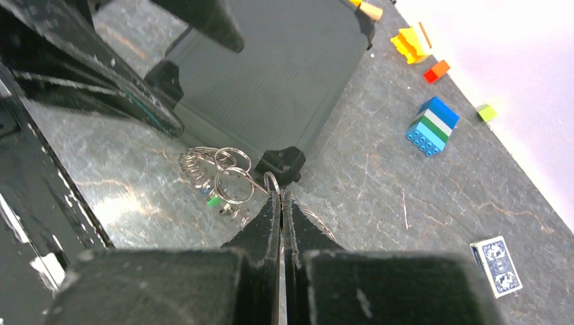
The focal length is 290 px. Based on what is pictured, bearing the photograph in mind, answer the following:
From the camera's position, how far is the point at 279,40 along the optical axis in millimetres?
397

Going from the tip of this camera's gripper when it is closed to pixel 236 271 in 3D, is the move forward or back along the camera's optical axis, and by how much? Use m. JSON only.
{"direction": "back", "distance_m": 0.115}

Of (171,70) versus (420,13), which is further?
(420,13)

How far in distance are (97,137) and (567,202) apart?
0.877 meters

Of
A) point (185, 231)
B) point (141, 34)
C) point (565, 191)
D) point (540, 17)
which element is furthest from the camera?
point (565, 191)

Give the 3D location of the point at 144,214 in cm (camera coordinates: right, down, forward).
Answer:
(-18.4, 6.7, 37.9)

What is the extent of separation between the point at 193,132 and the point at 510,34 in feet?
1.983

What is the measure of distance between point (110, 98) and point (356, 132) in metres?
0.427

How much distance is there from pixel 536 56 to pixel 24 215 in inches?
32.69

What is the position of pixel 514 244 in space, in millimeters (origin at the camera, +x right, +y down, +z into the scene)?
(435, 155, 552)

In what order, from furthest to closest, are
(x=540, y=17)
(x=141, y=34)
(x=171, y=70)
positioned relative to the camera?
(x=540, y=17) → (x=141, y=34) → (x=171, y=70)

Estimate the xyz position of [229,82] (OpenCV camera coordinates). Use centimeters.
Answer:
(-6.8, -9.7, 35.4)

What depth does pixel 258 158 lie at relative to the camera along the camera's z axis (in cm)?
34.1

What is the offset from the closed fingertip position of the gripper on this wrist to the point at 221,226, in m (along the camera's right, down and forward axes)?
(-0.088, 0.070, 0.254)

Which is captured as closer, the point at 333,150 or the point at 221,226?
the point at 221,226

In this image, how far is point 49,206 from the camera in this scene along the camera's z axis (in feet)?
1.147

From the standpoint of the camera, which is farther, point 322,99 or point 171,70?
point 322,99

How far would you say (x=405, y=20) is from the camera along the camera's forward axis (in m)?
0.651

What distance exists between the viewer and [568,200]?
23.84 inches

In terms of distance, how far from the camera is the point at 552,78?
53.1 centimetres

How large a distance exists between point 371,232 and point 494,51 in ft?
1.470

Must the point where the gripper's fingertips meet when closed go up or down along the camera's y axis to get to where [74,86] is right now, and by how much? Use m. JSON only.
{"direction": "up", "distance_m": 0.055}

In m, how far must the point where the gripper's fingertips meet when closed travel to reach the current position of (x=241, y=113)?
0.220

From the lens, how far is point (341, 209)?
0.465m

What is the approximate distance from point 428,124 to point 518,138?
0.253 metres

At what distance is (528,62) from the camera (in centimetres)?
54.5

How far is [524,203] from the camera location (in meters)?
0.594
